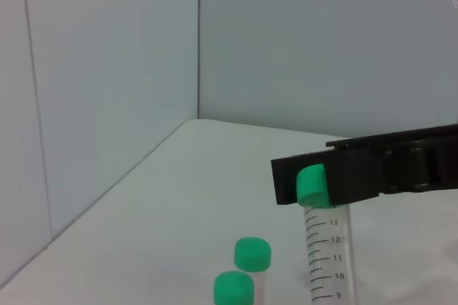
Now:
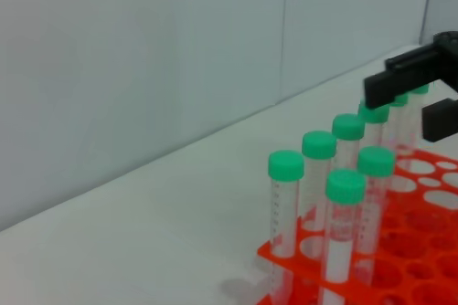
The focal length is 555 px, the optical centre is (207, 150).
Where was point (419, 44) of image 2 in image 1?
[198, 118]
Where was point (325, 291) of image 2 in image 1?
out of view
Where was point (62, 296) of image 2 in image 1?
out of view
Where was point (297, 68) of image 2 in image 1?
[67, 189]
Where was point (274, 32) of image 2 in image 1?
[27, 154]
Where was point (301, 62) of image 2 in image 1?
[71, 179]
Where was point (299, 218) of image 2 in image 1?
out of view
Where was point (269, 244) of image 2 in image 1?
out of view
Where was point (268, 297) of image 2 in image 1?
out of view
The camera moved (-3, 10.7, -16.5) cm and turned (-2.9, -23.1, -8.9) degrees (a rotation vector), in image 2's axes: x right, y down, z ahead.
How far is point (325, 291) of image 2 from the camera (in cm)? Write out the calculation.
Match in image 1: out of view, so can't triangulate
Estimated depth ≈ 32.7 cm
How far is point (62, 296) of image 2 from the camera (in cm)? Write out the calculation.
Match in image 1: out of view, so can't triangulate
Estimated depth ≈ 38.7 cm
